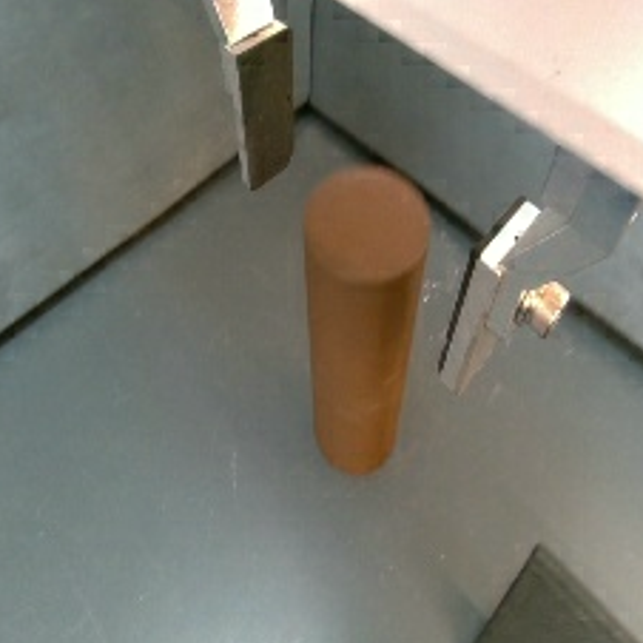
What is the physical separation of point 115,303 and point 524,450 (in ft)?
0.76

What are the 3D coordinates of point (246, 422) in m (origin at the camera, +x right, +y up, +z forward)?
(-0.038, -0.038, 0.223)

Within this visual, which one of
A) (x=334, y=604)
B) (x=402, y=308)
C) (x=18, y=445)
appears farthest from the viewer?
(x=18, y=445)

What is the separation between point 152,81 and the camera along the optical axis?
0.28 meters

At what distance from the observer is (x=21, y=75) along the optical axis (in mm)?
248

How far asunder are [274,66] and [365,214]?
4.3 centimetres

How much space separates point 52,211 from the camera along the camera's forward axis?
257 millimetres

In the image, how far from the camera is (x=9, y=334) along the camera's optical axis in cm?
25.3

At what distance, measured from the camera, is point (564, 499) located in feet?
0.66

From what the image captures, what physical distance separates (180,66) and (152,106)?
29 millimetres

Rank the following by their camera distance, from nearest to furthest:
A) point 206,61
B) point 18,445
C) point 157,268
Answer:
point 18,445
point 157,268
point 206,61

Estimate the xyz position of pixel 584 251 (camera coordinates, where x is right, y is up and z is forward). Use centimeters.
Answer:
(5.4, 1.1, 9.1)

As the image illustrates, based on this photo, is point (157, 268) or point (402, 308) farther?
point (157, 268)

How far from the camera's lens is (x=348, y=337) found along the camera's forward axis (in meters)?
0.15

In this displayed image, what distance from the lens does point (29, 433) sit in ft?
0.73

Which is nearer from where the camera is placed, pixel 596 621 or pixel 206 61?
pixel 596 621

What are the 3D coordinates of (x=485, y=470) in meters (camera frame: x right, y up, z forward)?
(0.077, -0.053, 0.208)

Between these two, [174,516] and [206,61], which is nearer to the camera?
[174,516]

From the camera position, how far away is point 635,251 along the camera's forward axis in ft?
0.75

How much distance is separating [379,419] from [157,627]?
111 millimetres

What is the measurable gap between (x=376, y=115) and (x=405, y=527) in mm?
210

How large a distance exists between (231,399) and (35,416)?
10.1 cm

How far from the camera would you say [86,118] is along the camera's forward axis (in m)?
0.27
